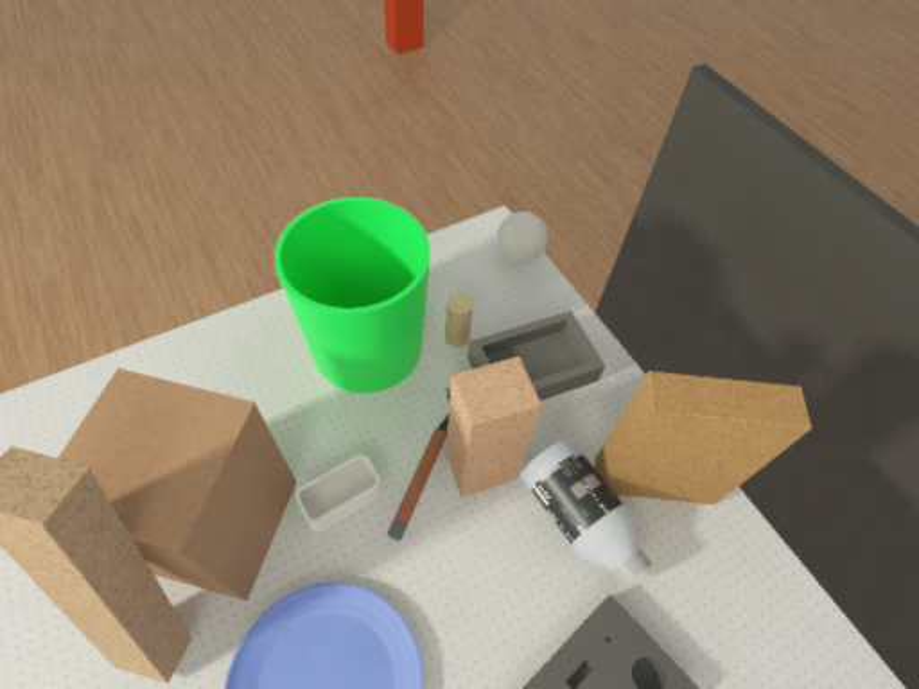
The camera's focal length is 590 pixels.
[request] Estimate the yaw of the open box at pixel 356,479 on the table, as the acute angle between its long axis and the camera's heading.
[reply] About 53°
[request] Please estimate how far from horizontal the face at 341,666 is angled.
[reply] About 0°
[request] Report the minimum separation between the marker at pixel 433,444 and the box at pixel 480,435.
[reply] About 0.6 cm
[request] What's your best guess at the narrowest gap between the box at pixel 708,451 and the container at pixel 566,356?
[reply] About 7.2 cm
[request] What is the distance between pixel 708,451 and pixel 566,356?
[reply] About 18.9 cm
